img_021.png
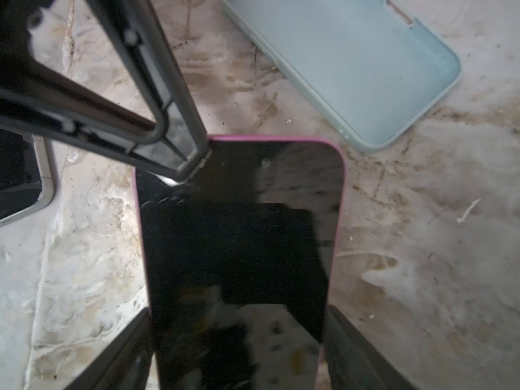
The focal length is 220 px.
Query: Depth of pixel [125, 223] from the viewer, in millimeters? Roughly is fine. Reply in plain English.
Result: Approximately 136mm.
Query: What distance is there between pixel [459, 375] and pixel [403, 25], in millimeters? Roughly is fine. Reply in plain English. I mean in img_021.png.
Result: About 190mm, straight-line.
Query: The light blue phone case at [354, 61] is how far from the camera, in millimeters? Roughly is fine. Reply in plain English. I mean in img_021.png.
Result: Somewhere near 145mm.
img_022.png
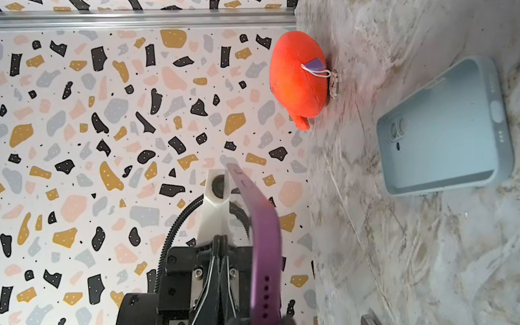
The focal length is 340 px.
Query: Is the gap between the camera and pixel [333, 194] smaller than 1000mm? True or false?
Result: True
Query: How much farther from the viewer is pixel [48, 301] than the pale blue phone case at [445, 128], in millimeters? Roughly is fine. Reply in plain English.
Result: By about 523mm.
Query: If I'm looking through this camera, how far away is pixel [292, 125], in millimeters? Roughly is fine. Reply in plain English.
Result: I'd say 835mm.
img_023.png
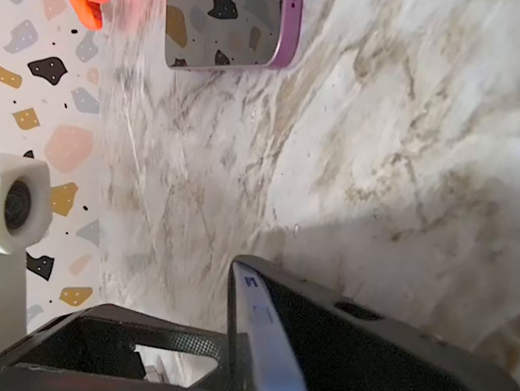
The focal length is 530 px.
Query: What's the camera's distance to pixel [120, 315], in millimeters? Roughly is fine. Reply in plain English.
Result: Maybe 240mm.
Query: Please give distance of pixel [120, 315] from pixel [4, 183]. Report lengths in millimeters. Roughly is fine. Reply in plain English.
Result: I get 77mm.
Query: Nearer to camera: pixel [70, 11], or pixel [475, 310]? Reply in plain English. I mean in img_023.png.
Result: Pixel [475, 310], by the look of it.
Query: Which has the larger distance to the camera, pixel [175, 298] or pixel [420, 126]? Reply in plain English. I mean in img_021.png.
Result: I'd go with pixel [420, 126].
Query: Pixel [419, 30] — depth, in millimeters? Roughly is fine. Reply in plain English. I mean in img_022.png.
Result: It's 275mm away.
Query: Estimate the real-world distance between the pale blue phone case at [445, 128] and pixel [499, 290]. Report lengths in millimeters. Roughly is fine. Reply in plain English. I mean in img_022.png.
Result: My estimate is 102mm.
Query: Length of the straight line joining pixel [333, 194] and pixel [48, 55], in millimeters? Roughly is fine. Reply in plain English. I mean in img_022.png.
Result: It's about 742mm.
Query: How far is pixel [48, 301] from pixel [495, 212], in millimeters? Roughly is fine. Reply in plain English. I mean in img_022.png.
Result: It comes to 861mm.
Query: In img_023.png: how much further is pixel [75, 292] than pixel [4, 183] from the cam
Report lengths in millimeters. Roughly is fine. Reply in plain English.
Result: By about 526mm.
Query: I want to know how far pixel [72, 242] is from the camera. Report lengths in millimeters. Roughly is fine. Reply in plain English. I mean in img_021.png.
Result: I'd estimate 136mm.
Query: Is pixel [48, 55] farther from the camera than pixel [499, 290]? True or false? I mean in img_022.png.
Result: True
